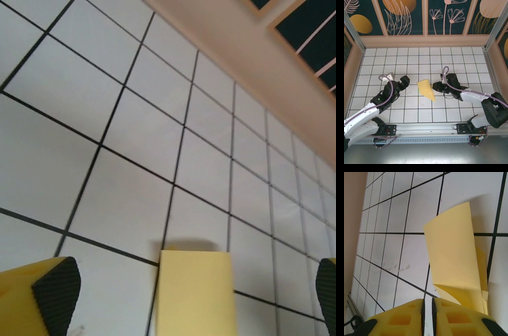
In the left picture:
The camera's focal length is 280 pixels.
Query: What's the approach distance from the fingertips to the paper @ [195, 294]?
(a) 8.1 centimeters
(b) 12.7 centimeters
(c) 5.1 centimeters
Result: b
